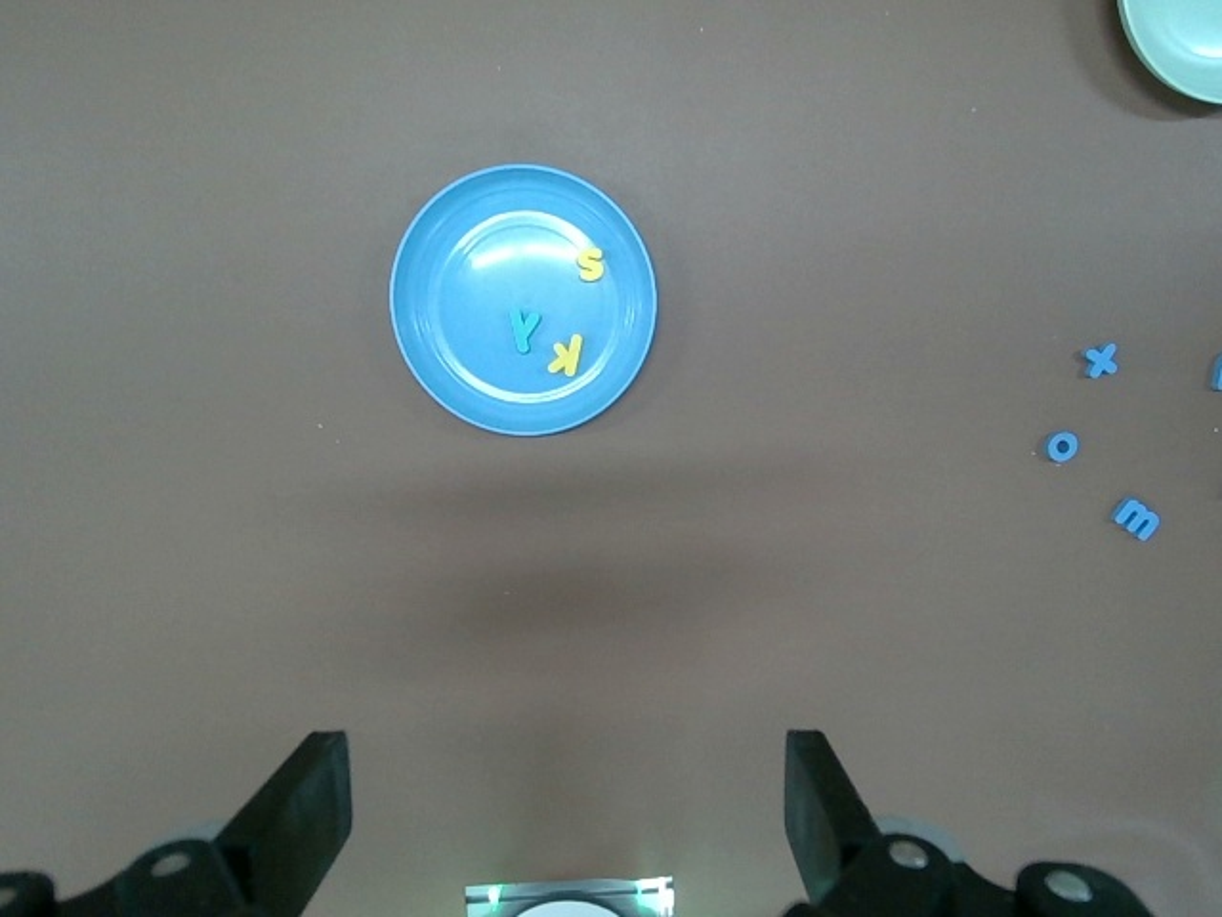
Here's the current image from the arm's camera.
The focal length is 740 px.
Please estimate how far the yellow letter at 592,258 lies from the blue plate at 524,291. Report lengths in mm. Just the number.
58
